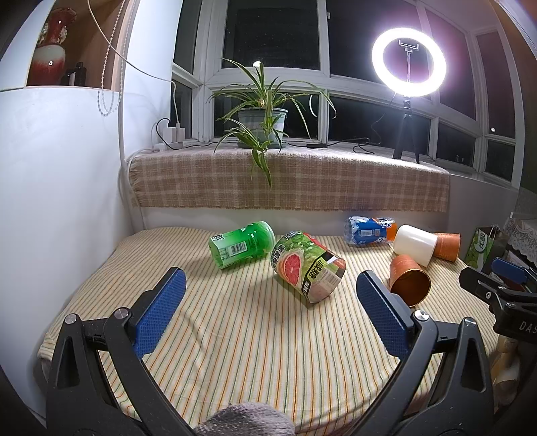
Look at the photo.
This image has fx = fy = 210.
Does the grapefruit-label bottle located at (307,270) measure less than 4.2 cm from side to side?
nope

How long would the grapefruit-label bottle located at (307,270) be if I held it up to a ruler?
117 mm

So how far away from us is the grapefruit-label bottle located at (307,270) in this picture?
275 mm

